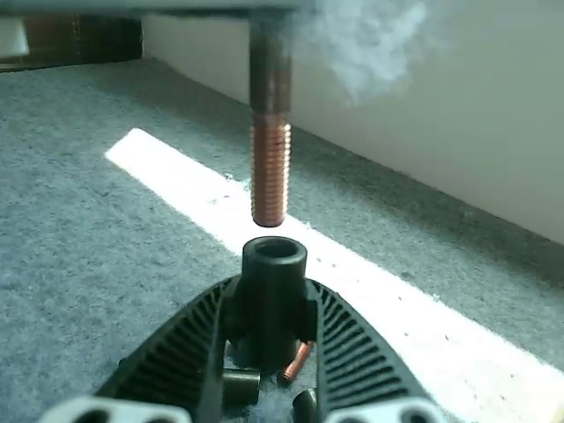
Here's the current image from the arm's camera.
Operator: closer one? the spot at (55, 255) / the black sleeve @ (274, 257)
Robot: The black sleeve @ (274, 257), I think.
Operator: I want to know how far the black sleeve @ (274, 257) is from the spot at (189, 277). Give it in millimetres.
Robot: 194 millimetres
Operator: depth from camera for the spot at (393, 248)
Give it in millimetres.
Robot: The camera is 362 millimetres from the spot at (393, 248).
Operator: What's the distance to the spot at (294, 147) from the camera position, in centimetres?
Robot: Approximately 51 centimetres.
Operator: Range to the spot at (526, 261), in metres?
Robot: It's about 0.38 metres away.
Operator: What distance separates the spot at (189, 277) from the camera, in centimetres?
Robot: About 29 centimetres.
